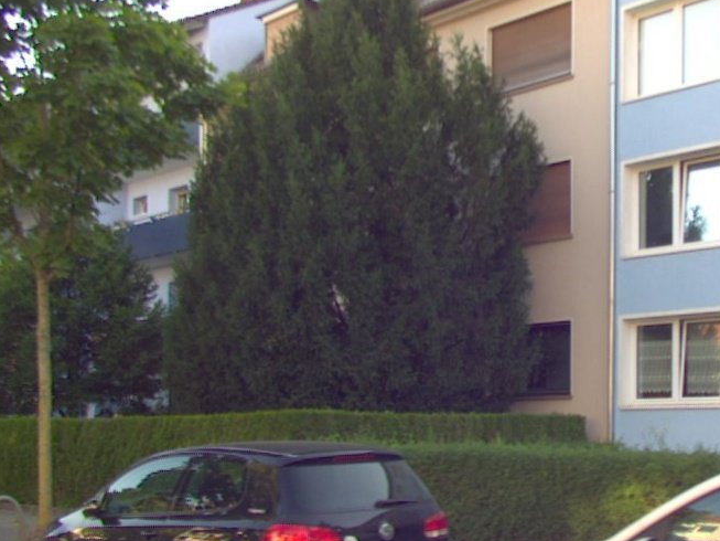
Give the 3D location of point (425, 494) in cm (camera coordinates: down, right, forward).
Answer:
(155, 46, 776)

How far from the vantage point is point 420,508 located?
24.7 ft

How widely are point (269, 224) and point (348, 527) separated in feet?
39.1

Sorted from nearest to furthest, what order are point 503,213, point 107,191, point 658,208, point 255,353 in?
point 107,191 < point 255,353 < point 503,213 < point 658,208

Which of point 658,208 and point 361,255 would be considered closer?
point 361,255

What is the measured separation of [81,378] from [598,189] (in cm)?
1467

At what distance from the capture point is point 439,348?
18104 millimetres

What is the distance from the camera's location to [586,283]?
67.3 ft

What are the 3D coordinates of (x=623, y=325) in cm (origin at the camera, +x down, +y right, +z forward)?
(94, 479, 1958)

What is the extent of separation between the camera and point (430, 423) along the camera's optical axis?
1727cm

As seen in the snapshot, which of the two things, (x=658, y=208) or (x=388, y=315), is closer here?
(x=388, y=315)

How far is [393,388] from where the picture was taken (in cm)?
1804

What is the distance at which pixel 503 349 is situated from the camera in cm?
1936

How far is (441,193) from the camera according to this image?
19.1 meters

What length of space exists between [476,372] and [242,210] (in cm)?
475

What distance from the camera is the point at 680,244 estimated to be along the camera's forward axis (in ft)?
74.3

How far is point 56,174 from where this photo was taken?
1081 centimetres

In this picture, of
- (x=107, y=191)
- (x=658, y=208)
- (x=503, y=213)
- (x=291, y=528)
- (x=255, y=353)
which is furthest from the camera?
(x=658, y=208)

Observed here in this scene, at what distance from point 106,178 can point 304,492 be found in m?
5.44

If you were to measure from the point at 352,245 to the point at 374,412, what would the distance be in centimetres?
278

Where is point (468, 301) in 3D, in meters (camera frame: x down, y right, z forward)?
(0.52, 1.87, 18.85)

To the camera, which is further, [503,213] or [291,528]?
[503,213]

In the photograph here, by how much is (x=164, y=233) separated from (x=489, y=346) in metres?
15.3
